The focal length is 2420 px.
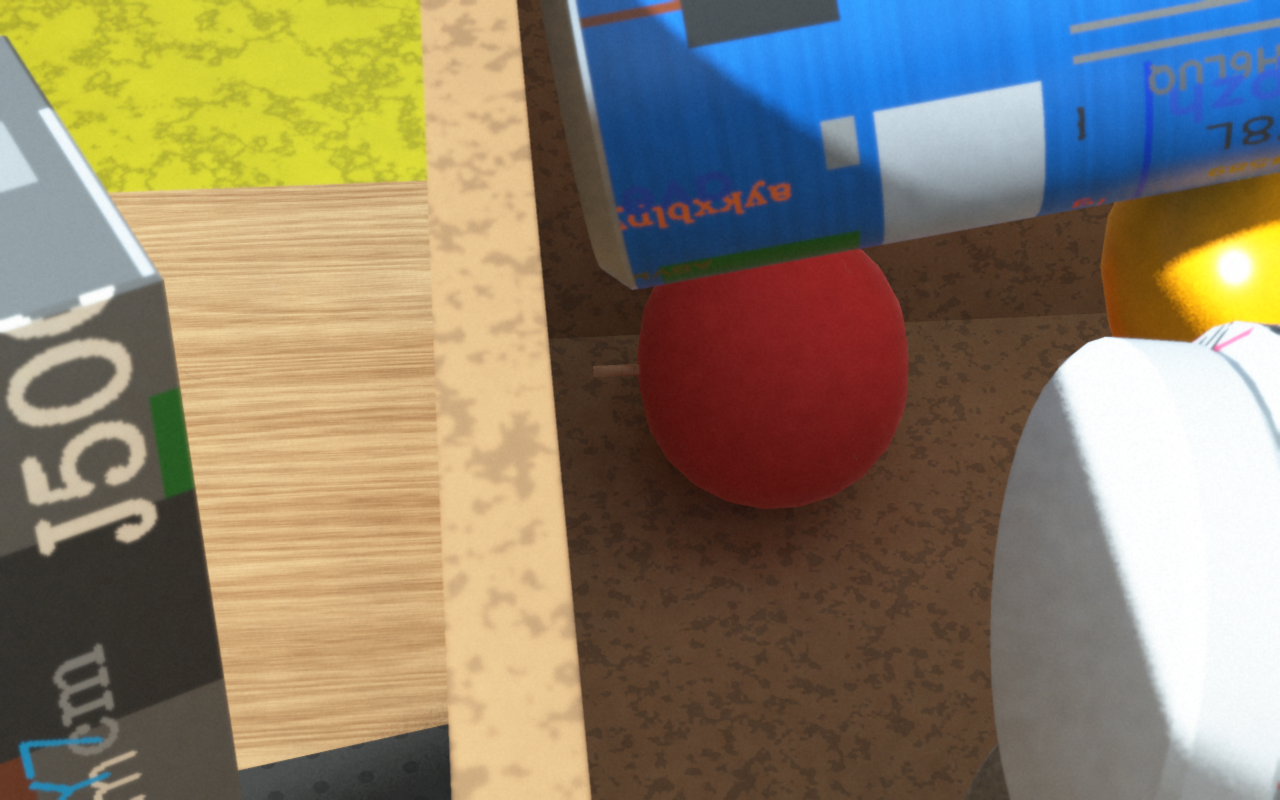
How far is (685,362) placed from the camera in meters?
0.509

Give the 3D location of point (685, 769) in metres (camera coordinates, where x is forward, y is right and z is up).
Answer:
(0.490, 0.009, -0.075)

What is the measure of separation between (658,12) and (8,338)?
0.320 ft

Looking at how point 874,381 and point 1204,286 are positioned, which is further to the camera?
point 874,381

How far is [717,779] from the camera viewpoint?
1.601 feet

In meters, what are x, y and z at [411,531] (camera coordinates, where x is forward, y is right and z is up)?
(0.542, -0.051, -0.029)

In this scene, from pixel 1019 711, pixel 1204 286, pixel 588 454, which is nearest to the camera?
pixel 1019 711

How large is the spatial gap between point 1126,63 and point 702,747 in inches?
8.21

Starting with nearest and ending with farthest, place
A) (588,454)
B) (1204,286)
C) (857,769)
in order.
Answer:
(1204,286) < (857,769) < (588,454)

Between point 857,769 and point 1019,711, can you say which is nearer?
point 1019,711

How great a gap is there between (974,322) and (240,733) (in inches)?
8.24

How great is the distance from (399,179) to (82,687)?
1794mm

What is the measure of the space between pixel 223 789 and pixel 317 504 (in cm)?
19.1

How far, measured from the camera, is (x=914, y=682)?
50.8 cm

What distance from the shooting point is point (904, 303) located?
0.589 m

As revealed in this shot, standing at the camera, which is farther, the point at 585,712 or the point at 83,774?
the point at 585,712

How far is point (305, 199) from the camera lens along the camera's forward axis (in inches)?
24.83

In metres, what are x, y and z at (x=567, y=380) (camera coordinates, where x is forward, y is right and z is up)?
(0.576, -0.017, 0.005)

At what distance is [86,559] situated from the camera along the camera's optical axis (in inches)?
12.52

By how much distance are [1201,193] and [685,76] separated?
0.098 metres

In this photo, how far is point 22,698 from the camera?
328 millimetres

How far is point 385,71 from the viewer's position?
222.6 cm

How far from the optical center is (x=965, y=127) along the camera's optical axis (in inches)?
13.15
